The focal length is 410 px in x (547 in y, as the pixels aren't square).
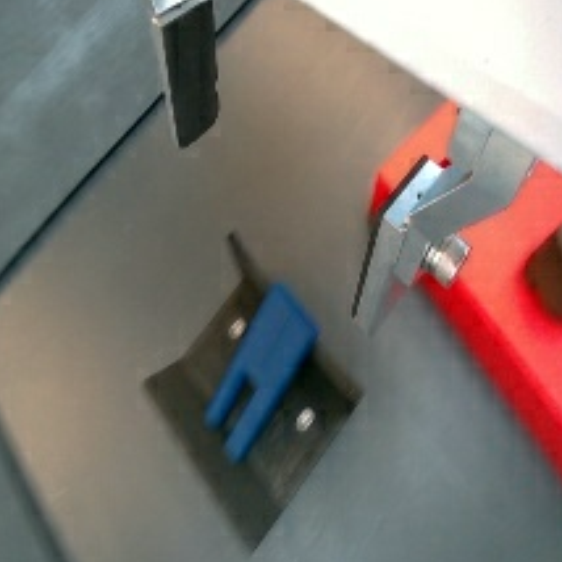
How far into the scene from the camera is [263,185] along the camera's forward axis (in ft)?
1.23

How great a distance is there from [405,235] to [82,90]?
35.7 cm

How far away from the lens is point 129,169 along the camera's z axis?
389 mm

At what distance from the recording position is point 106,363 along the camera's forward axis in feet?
1.13

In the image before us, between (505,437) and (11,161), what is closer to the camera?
(505,437)

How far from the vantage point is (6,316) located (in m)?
0.36

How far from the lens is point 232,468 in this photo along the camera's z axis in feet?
0.97

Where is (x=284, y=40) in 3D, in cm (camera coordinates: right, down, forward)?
(0.4, -18.1, 41.2)

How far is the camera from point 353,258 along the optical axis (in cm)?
35.1

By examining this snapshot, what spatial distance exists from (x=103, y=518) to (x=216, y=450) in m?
0.11

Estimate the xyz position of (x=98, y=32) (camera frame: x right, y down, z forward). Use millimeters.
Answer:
(-169, -173, 367)

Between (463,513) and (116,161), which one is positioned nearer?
(463,513)

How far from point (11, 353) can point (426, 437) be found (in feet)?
1.17

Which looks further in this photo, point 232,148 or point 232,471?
point 232,148

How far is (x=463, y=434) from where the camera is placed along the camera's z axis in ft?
1.02

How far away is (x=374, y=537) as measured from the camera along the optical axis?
0.980 feet

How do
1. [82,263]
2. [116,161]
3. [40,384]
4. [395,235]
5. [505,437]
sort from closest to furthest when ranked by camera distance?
[395,235]
[505,437]
[40,384]
[82,263]
[116,161]

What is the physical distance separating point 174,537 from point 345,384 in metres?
0.16

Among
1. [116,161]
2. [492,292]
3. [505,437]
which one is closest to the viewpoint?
[492,292]

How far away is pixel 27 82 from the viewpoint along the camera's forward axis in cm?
35.1

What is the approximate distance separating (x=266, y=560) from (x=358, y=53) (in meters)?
0.35

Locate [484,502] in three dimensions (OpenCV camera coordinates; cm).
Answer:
(14.5, 11.9, 29.9)

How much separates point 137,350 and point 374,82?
284mm
